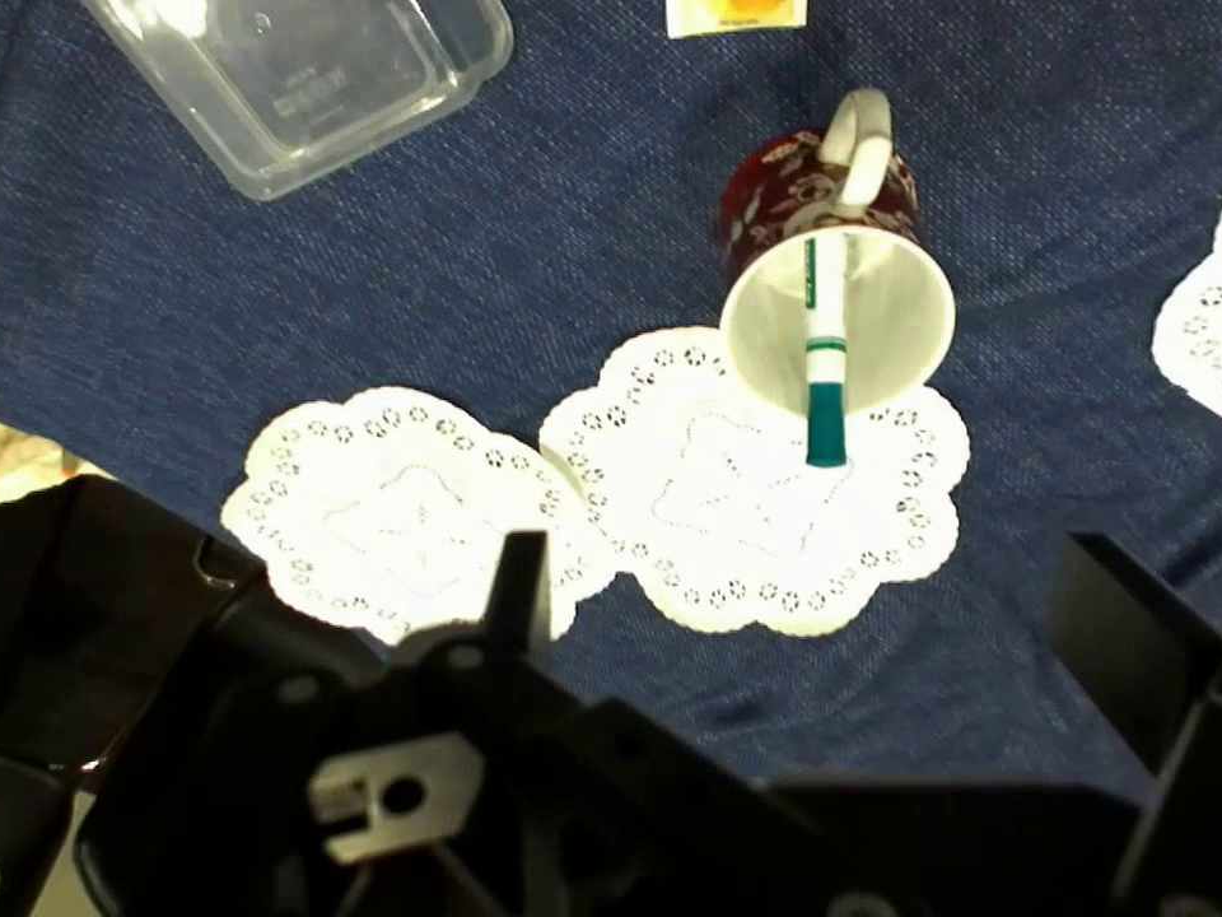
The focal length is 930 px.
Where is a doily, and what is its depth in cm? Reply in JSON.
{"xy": [759, 539], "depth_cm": 57.3}
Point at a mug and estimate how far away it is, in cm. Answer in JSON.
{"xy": [821, 186], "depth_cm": 37.3}
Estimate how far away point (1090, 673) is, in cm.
14.6
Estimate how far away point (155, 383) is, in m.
0.528
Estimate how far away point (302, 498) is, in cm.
57.5
